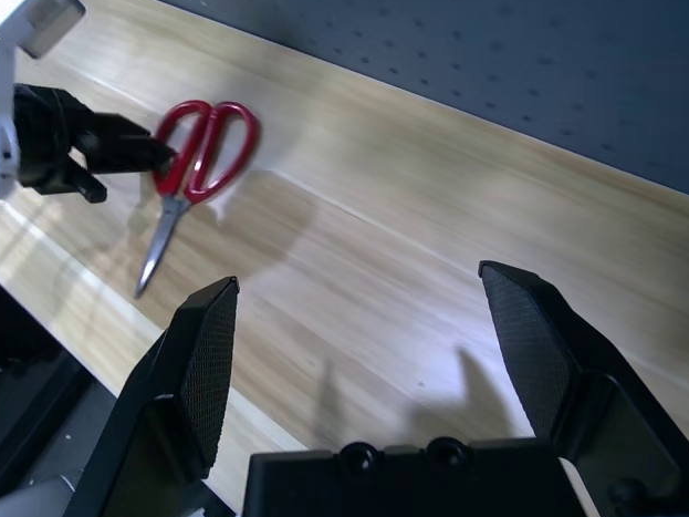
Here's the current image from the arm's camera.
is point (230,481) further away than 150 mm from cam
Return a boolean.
true
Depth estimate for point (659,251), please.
24.2 cm
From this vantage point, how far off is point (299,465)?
6.3 cm
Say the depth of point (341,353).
26.3 cm
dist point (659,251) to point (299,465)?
25.7 cm
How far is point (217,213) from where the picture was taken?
31.6 cm
